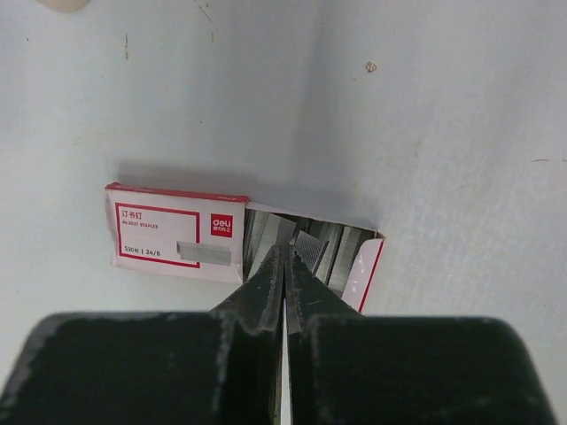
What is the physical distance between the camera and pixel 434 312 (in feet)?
0.502

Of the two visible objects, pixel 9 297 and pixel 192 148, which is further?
pixel 9 297

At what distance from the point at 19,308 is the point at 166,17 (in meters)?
0.186

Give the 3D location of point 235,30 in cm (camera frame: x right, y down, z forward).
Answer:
(-2.1, -7.4, 13.9)

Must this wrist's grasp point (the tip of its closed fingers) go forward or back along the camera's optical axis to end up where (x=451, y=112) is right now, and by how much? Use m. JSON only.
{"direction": "back", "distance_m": 0.019}

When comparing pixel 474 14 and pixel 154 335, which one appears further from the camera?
pixel 474 14

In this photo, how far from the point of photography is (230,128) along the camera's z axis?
150 millimetres

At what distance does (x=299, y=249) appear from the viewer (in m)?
0.152

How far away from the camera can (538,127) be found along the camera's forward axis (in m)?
0.126

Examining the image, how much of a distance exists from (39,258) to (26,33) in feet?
0.372

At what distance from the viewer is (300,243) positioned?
15.1cm

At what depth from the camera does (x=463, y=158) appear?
0.440 feet

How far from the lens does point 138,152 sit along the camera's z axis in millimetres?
161

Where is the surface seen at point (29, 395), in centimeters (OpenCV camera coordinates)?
(-2.2, 1.6, 3.0)

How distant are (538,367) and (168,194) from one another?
180 millimetres

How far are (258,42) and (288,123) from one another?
34 millimetres

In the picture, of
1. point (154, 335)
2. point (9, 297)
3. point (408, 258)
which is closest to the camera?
point (154, 335)

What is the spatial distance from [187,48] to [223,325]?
5.57 inches

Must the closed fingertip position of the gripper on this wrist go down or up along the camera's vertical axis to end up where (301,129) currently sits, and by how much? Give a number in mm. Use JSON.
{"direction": "up", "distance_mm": 52}

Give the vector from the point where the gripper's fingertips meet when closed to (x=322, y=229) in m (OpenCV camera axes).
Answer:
(0.016, -0.010, 0.001)

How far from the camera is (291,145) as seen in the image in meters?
0.146

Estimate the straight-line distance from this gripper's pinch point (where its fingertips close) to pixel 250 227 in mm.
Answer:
19

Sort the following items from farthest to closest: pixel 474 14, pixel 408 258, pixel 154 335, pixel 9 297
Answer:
pixel 9 297 → pixel 408 258 → pixel 474 14 → pixel 154 335

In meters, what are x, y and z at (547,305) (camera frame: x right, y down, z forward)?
(0.108, 0.038, 0.142)

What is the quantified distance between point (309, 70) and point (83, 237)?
0.465ft

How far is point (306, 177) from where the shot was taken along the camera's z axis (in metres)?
0.149

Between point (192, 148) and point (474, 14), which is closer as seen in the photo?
point (474, 14)
